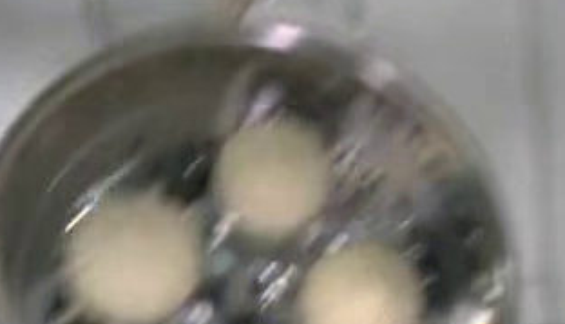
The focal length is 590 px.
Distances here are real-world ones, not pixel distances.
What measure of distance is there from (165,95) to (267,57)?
7.1 cm

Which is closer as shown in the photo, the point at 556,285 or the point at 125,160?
the point at 125,160

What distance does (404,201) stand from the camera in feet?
1.327

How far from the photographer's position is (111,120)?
394 mm

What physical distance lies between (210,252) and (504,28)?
0.515 metres

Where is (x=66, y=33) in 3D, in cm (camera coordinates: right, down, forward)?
(-20.8, -12.3, 62.3)

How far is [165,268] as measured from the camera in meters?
0.340

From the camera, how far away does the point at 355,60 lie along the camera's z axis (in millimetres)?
387

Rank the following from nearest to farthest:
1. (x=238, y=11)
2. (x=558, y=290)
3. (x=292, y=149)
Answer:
(x=292, y=149), (x=558, y=290), (x=238, y=11)

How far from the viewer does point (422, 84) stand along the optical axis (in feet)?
2.171

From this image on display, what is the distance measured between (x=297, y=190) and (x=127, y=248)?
10.8cm

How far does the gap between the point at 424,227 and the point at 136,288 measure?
187 mm

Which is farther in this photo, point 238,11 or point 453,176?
point 238,11

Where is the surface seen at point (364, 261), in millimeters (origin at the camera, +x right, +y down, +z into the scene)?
(51, 62, 359)

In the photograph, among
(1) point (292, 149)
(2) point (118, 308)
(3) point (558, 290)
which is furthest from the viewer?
(3) point (558, 290)

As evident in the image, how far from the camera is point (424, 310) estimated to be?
367mm

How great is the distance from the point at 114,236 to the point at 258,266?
0.310 ft

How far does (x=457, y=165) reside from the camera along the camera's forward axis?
14.52 inches

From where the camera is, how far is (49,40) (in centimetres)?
61.7

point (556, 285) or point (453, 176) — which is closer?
point (453, 176)

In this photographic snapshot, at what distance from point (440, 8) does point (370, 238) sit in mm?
421

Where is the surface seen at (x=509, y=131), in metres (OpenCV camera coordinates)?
(0.259, -0.035, 0.652)

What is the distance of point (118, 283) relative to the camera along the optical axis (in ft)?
1.090
